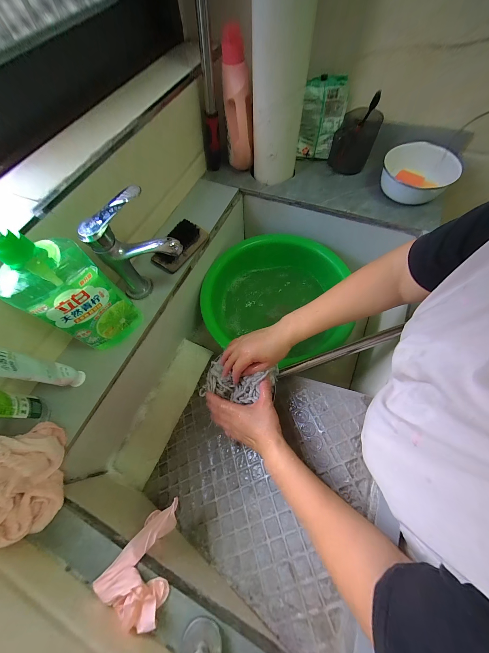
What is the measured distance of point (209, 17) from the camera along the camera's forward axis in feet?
1.26

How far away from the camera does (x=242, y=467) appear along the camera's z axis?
1.369 feet

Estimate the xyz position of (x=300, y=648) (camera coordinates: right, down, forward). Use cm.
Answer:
(6.8, 39.1, 27.5)

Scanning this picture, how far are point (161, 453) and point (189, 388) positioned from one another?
0.499 feet

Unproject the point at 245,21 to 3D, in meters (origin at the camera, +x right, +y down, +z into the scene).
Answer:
(0.001, -0.496, 0.368)

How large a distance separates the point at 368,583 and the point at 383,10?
0.85 metres

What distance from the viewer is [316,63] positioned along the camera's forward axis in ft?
1.57

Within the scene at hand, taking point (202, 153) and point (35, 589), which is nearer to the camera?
point (35, 589)

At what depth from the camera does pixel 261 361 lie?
40.1 centimetres

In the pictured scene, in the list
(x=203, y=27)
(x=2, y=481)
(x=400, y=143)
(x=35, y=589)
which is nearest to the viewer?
(x=35, y=589)

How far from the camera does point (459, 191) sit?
575 millimetres

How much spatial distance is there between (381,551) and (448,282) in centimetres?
29.7

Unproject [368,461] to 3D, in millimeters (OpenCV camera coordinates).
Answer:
(144, 156, 262)

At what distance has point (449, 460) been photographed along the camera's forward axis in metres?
0.17

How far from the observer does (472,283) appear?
0.709ft

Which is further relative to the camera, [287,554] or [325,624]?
[287,554]

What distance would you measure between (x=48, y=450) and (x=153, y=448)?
0.770 feet

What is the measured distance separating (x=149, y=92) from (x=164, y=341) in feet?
1.96

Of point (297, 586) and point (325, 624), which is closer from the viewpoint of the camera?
point (325, 624)

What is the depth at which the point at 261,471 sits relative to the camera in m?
0.40

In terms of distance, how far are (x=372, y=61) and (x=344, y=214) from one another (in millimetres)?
286

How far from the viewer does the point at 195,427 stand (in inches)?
20.06

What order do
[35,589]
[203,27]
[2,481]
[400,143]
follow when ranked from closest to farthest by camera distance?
[35,589] → [2,481] → [203,27] → [400,143]
